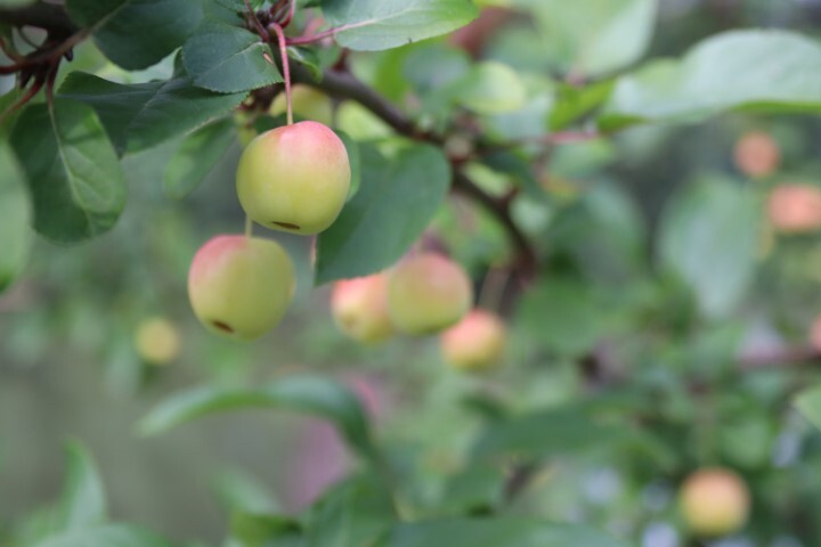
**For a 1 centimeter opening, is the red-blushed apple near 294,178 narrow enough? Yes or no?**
No

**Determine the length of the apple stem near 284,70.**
That's around 2.6 centimeters.

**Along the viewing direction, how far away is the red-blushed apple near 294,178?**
The depth is 30.0 centimeters.

